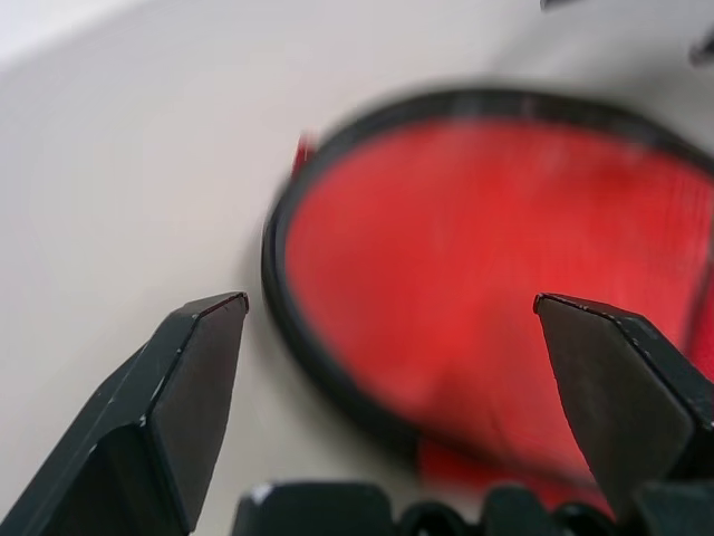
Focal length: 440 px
camera range to the spot at column 190, row 484: 67 millimetres
the spot at column 572, row 276 camera range: 152 millimetres
sensor-to-spot at column 604, row 335 distance: 77 millimetres
distance camera to the spot at column 667, row 374: 64 millimetres
viewer distance to the spot at column 706, row 405: 59 millimetres
estimated 3D distance, the spot at column 190, row 484 to the spot at column 572, row 276: 136 millimetres
measured distance the spot at column 604, row 335 to the spot at column 669, row 354: 11 millimetres
the spot at column 170, row 436 range from camera: 62 millimetres
